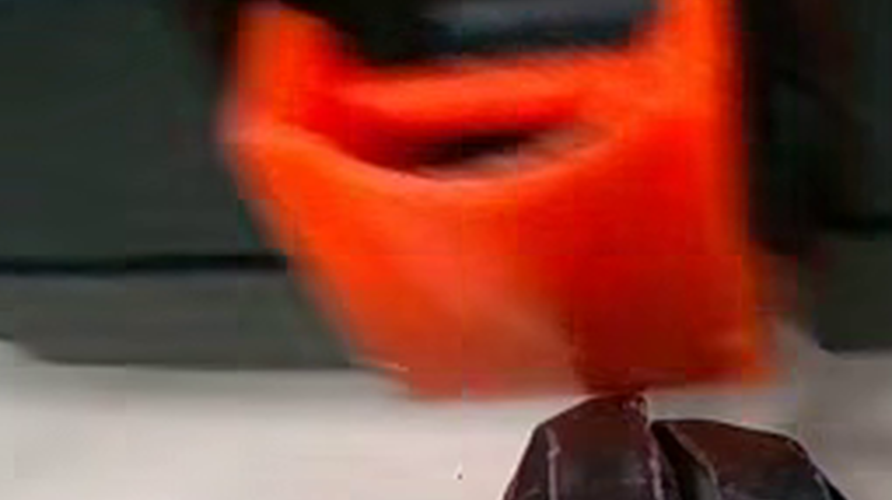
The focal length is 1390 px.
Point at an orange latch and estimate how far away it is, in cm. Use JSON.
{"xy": [508, 222], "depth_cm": 8.0}
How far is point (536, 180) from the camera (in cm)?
7.7
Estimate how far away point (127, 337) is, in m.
0.126
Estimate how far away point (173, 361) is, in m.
0.132
